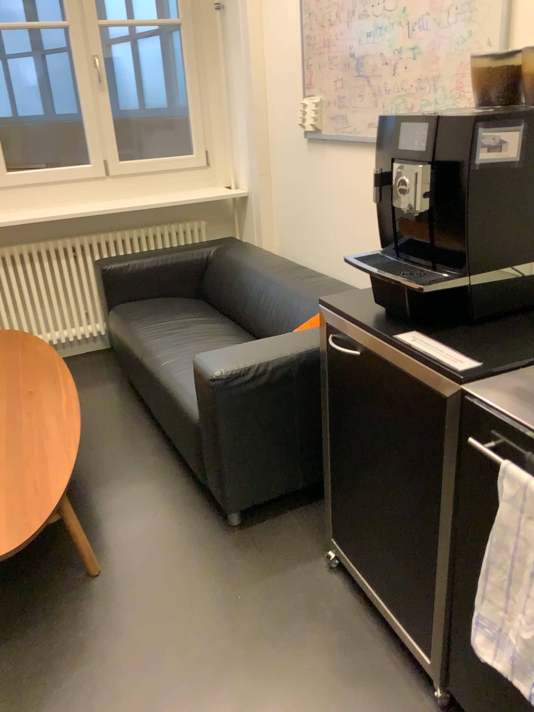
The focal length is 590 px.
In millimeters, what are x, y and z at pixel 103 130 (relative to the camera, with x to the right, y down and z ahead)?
(-929, -1240, 3379)

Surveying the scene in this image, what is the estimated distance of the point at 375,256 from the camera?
143 cm

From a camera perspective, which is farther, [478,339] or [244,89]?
[244,89]

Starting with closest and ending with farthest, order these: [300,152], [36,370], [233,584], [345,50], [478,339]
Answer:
[478,339] < [233,584] < [345,50] < [36,370] < [300,152]

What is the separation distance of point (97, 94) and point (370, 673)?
311 cm

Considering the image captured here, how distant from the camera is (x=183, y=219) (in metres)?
3.54

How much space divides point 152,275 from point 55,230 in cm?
58

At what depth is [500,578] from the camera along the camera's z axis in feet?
3.35

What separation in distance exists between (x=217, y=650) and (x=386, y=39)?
197 cm

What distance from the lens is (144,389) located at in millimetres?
2688

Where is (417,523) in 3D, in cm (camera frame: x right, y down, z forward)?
(35, 40, 136)

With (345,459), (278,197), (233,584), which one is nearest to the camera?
(345,459)

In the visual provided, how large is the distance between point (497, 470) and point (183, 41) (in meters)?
3.19

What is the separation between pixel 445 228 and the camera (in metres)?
1.27

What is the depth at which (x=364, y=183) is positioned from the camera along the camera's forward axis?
2314mm

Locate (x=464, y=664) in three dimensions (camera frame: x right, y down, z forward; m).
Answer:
(0.43, 0.69, 1.28)

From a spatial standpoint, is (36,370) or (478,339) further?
(36,370)

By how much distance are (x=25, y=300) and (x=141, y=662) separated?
7.72 ft

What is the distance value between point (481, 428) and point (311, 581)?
1026 millimetres

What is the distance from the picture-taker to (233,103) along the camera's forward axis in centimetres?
334

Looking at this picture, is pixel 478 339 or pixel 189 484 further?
pixel 189 484

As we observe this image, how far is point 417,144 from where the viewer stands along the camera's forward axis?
1.27 metres

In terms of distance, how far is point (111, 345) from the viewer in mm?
3572
